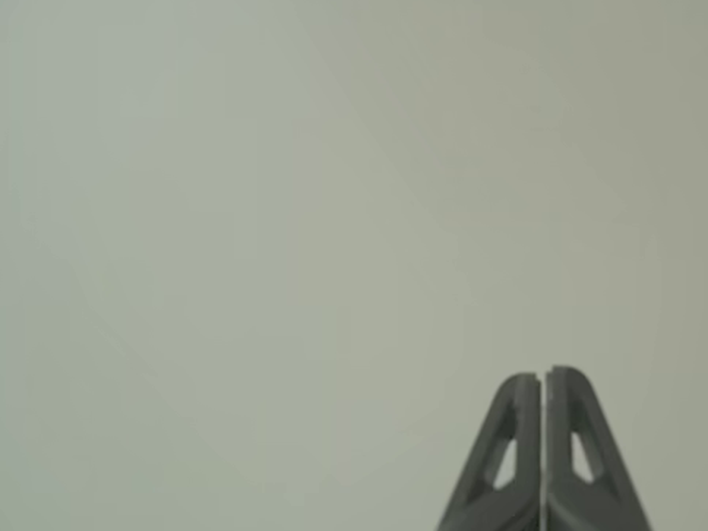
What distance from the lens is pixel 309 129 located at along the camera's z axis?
693 mm

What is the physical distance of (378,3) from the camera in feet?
2.085

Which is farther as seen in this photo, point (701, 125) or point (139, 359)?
point (139, 359)

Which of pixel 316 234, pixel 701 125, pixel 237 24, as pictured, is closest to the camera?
pixel 701 125

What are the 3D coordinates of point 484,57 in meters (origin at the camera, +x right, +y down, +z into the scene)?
(0.113, -0.180, 0.631)

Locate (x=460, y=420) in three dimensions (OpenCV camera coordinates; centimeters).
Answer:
(11.5, 17.3, 78.8)

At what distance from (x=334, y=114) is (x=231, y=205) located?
0.451 ft

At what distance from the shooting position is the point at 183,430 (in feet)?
2.849

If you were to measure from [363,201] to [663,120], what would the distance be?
0.949ft

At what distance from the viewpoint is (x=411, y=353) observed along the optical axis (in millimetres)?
768

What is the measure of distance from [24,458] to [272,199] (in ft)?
1.518

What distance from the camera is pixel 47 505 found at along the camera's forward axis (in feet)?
3.136

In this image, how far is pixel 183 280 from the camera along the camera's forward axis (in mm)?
787

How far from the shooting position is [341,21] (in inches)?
25.55

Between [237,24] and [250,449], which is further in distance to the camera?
[250,449]

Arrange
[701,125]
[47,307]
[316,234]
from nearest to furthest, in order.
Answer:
1. [701,125]
2. [316,234]
3. [47,307]

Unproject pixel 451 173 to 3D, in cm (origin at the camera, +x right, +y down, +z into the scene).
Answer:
(9.1, -8.6, 67.9)

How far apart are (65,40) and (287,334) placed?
12.81 inches

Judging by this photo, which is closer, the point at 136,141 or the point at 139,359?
the point at 136,141

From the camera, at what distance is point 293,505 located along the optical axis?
0.889 metres

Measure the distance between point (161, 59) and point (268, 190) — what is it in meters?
0.139

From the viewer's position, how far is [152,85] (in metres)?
0.709

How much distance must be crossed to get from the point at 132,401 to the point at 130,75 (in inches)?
14.02
